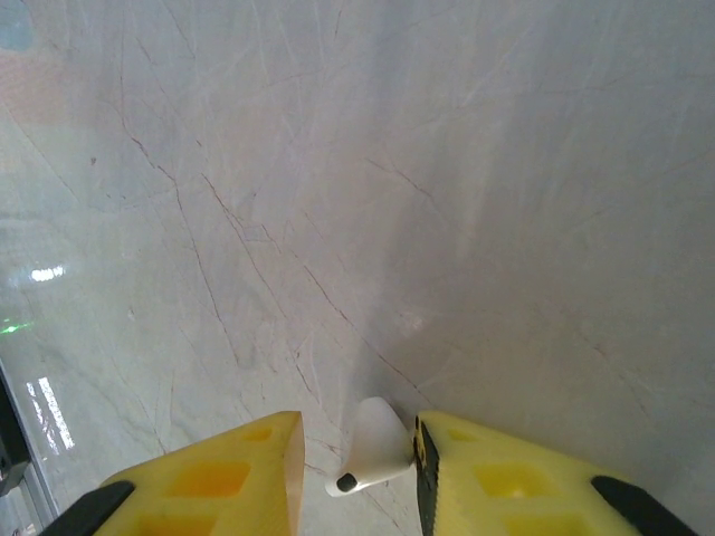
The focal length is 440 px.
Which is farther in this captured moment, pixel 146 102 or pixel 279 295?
pixel 146 102

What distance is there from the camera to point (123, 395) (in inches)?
7.10

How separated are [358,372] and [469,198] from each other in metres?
0.047

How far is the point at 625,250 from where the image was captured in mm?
67

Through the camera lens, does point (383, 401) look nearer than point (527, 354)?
No

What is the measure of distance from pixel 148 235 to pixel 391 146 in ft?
0.328

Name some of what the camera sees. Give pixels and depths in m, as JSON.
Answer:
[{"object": "table", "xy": [335, 168], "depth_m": 0.097}, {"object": "white loose earbud", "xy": [378, 438], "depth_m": 0.092}]

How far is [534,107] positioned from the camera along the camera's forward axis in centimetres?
7.1

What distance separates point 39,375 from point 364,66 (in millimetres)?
253

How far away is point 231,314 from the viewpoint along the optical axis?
0.128 m

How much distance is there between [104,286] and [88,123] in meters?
0.063

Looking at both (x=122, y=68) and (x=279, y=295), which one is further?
(x=122, y=68)

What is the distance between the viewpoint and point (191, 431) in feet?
0.496

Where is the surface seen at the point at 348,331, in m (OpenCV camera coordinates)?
(-0.001, 0.014, 0.102)

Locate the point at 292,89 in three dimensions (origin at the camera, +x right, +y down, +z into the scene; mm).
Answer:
(-14, -42, 102)

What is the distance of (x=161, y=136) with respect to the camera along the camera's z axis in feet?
0.448

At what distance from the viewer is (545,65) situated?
0.228ft

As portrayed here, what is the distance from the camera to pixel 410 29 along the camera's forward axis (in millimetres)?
82
